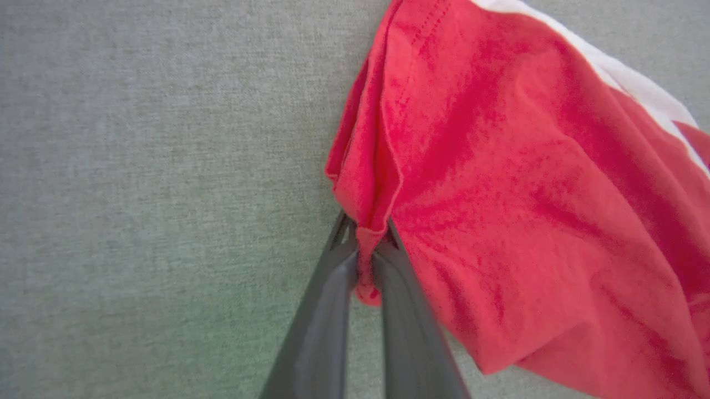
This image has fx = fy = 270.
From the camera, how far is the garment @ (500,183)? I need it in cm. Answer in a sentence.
The garment @ (500,183) sits about 14.0cm away.
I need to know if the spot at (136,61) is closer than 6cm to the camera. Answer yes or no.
No.
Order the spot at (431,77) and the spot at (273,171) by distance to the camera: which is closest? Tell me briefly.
The spot at (273,171), it seems.
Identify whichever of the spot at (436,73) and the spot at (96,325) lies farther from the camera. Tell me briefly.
The spot at (436,73), I'd say.
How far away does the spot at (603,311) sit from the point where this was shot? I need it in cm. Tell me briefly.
14.0cm or so.
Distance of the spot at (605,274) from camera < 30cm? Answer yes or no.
Yes.
